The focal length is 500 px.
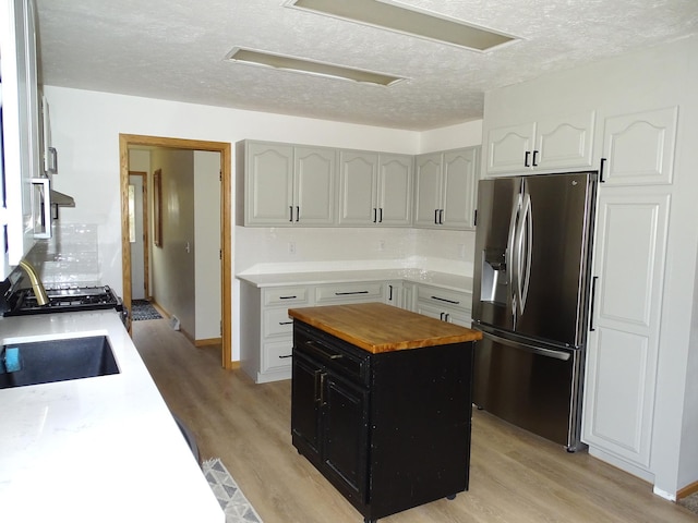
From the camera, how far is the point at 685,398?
8.32ft

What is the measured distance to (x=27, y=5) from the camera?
1305 millimetres

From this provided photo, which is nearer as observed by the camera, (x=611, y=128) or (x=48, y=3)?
(x=48, y=3)

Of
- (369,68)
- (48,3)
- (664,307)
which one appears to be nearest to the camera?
(48,3)

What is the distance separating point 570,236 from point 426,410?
1405 mm

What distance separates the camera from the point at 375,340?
7.28ft

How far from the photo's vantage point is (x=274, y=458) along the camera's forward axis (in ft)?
9.68

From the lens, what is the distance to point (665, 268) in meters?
2.57

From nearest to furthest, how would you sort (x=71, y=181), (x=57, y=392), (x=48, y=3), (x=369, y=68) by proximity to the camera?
1. (x=57, y=392)
2. (x=48, y=3)
3. (x=369, y=68)
4. (x=71, y=181)

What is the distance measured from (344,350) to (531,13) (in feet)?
5.75

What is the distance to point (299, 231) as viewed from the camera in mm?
4871

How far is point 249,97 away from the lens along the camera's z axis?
394 cm

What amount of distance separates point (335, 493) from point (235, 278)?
8.07ft

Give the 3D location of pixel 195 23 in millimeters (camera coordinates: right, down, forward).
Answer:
(-743, -1156, 2408)

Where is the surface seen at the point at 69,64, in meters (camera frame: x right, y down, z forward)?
(-1.77, -1.25, 3.14)

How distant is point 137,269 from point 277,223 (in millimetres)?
4683

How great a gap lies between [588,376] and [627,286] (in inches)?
24.0

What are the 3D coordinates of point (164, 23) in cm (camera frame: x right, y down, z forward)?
(-90, -116, 242)

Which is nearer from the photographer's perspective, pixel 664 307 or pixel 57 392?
pixel 57 392

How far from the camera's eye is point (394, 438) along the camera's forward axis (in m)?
2.27

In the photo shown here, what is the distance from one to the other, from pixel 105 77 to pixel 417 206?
2898 millimetres

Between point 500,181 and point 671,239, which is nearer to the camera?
point 671,239

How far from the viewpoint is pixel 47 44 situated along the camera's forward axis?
2729 millimetres
